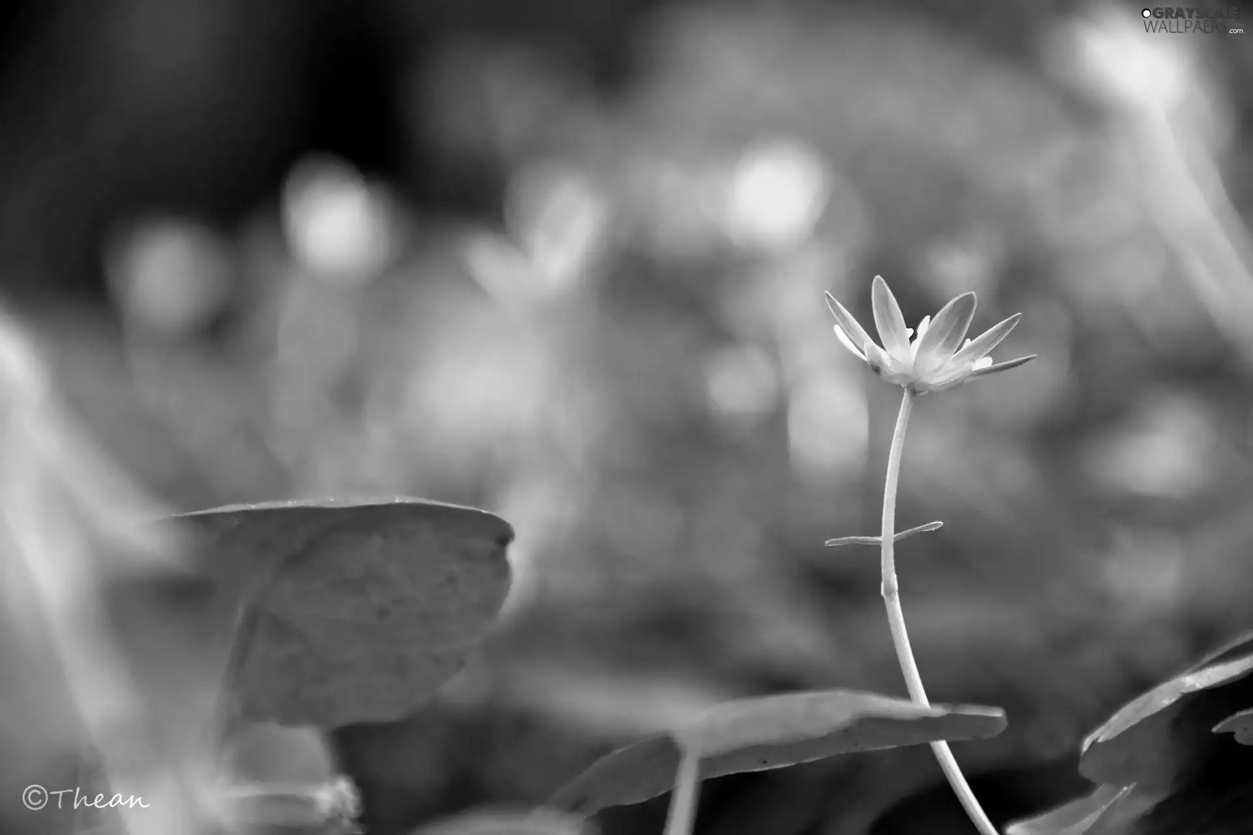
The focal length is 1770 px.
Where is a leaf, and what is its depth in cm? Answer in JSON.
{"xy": [773, 739], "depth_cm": 15.9}
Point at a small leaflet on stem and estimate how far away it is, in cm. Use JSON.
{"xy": [880, 539], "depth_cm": 18.0}
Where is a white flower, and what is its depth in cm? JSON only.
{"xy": [927, 343], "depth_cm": 18.2}
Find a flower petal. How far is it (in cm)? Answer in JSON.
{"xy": [889, 321], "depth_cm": 18.5}
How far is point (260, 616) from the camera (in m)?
0.193
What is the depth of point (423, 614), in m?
0.194
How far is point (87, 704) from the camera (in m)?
0.182
